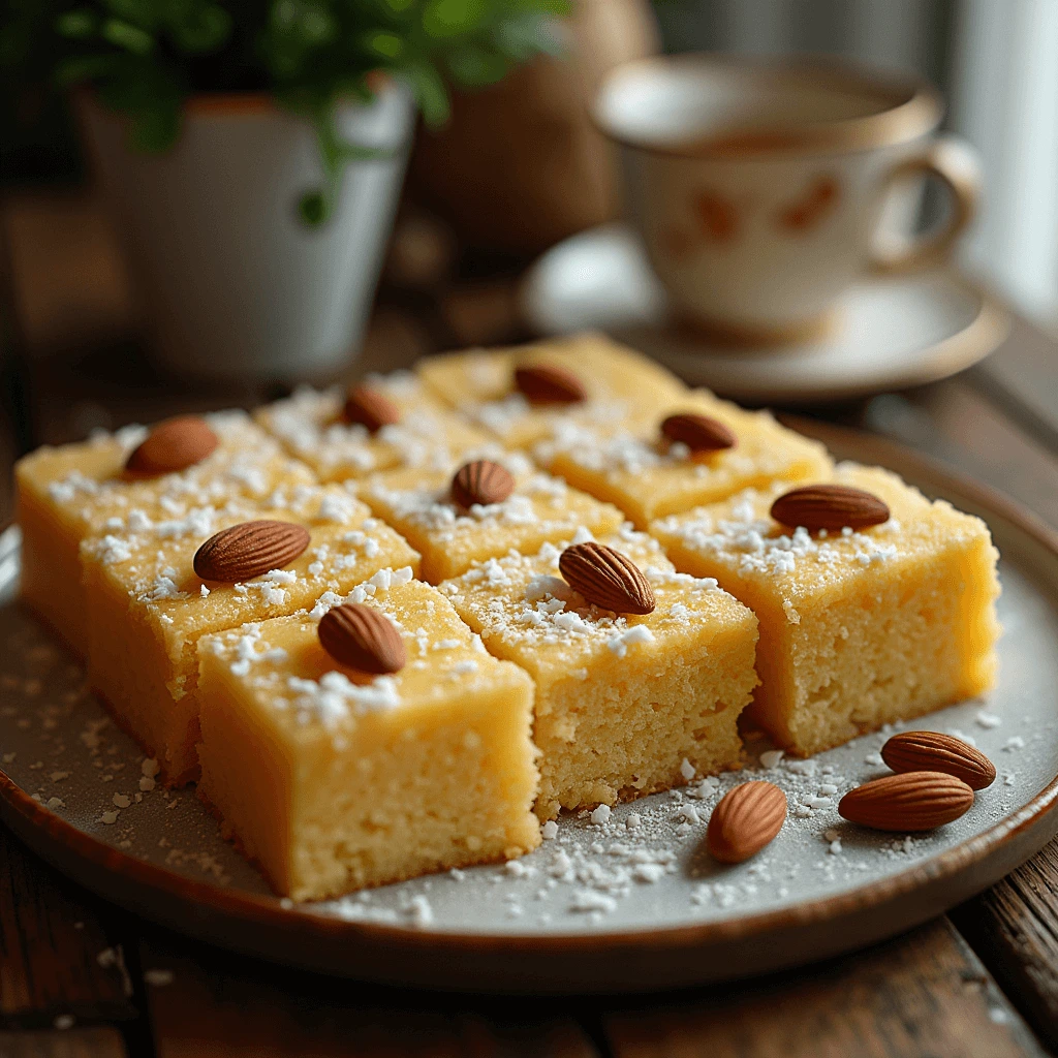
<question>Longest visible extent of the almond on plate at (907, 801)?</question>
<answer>1.0 inches</answer>
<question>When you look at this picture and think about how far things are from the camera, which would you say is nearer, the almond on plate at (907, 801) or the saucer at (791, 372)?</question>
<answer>the almond on plate</answer>
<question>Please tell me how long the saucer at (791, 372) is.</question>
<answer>5.2 inches</answer>
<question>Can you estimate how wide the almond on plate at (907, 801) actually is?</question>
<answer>0.4 inches</answer>
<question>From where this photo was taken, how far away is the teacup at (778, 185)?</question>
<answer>22.2 inches</answer>
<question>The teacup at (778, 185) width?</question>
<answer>3.7 inches</answer>
